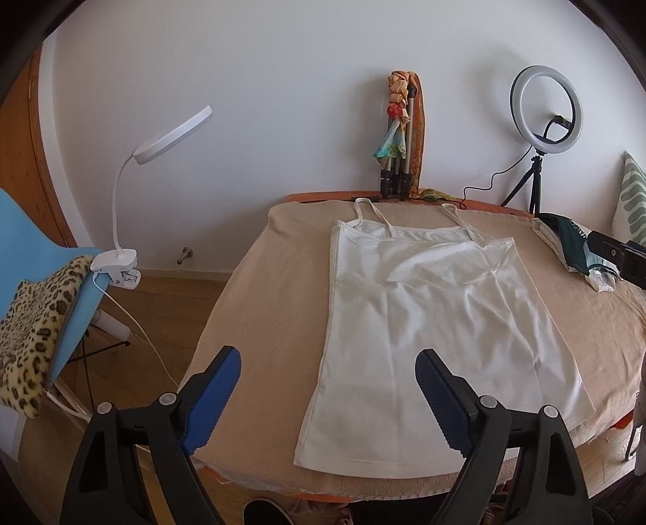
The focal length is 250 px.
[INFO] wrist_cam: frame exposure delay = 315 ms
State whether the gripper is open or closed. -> The gripper is open.
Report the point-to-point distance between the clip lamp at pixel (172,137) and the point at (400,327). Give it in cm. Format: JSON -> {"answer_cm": 32.1}
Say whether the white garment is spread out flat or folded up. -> The white garment is spread out flat.
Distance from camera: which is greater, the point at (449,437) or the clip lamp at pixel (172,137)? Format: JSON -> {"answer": "clip lamp at pixel (172,137)"}
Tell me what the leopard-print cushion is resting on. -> The leopard-print cushion is on the blue chair.
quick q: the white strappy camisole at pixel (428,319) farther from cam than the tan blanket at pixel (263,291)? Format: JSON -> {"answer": false}
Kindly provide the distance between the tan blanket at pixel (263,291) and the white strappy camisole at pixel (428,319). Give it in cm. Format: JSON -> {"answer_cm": 23.7}
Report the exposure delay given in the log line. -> 315 ms
